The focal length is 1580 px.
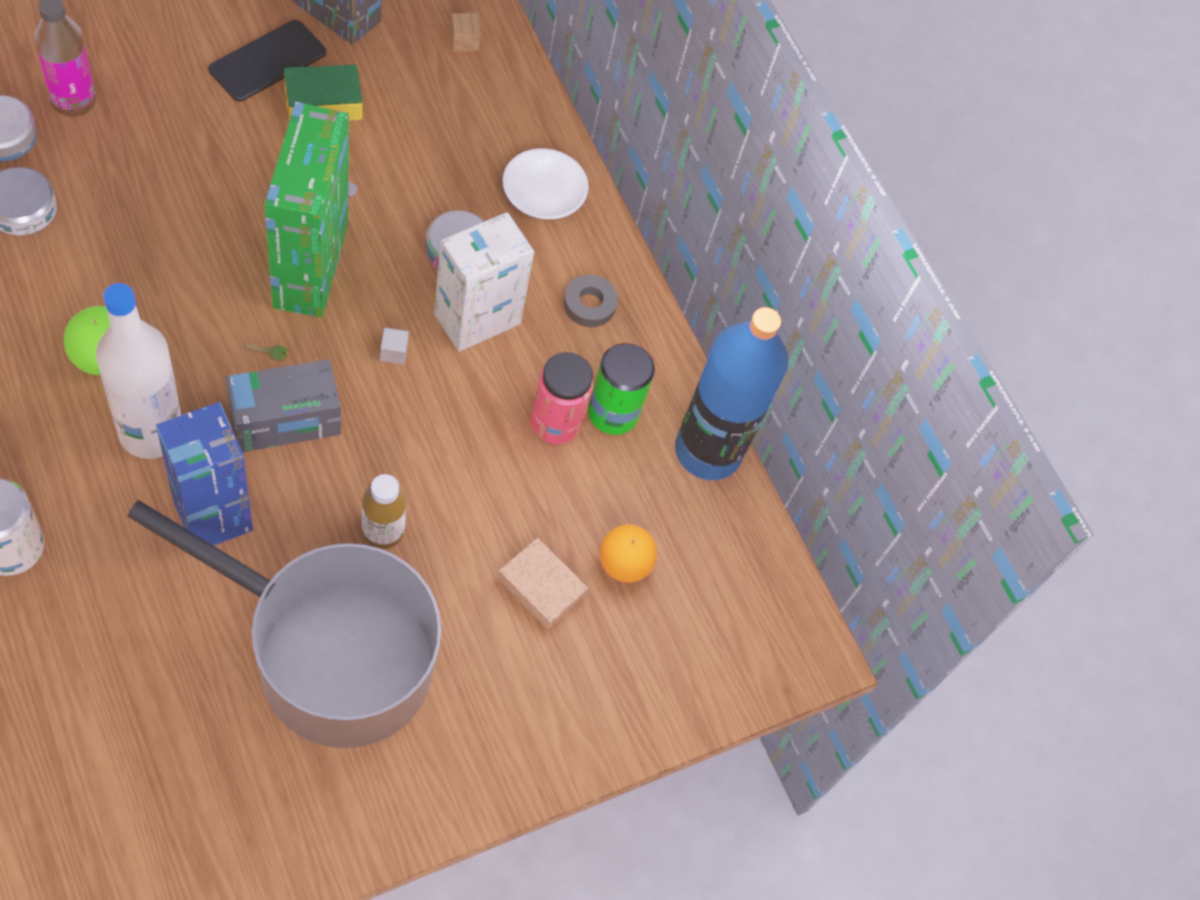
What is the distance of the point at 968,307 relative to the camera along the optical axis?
3089mm

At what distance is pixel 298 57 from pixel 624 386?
703 mm

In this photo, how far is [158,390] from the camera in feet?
5.760

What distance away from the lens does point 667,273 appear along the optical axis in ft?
7.754

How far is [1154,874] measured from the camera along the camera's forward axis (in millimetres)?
2621

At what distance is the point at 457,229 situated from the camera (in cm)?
204.5

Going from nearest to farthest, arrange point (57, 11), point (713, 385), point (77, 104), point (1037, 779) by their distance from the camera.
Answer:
point (713, 385) → point (57, 11) → point (77, 104) → point (1037, 779)

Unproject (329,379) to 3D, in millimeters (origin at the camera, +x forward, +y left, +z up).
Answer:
(1878, 321, 84)

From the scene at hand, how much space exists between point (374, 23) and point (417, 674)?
3.122 feet

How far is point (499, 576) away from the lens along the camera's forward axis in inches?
73.34

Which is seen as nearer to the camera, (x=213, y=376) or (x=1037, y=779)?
(x=213, y=376)

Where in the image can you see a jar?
[562, 398]

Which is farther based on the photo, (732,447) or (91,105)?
(91,105)

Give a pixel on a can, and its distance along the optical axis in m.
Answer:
(620, 388), 1.876 m

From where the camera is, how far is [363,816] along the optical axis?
172.5 cm

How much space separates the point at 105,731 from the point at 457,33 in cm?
105.4

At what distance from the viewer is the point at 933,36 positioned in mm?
3398

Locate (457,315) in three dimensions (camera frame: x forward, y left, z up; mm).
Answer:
(1944, 175, 165)

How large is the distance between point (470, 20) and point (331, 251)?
0.457 metres
